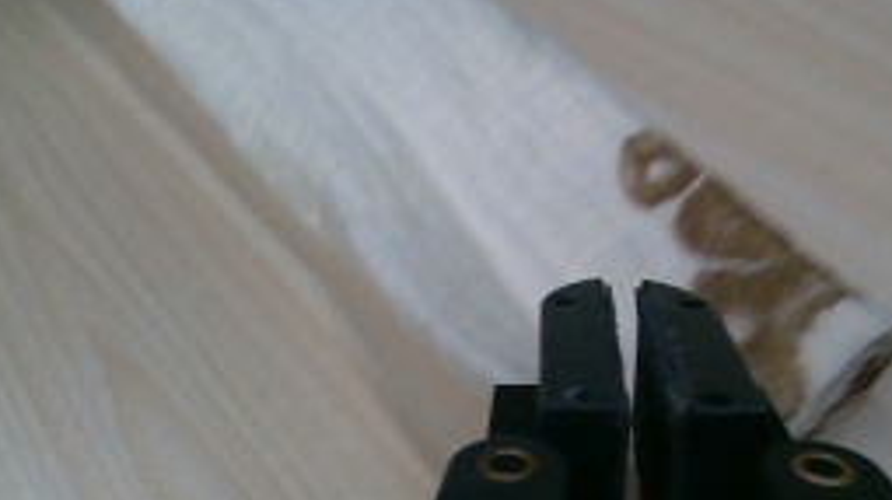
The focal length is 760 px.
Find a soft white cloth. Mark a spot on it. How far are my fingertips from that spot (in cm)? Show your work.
Where the fingertips would meet: at (604, 331), depth ≈ 11.2 cm
Soft white cloth: at (449, 152), depth ≈ 17.2 cm
Forward = object depth − fingertip depth = 17.2 − 11.2 = 6.0 cm
Right of the fingertips ≈ -3.0 cm
Down from the fingertips ≈ -3.7 cm
Distance = √(forward² + right² + down²) = √(6.0² + (-3.0)² + (-3.7)²) = 7.7 cm
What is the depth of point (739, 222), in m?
0.149
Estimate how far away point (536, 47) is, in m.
0.183
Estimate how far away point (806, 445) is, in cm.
7.1
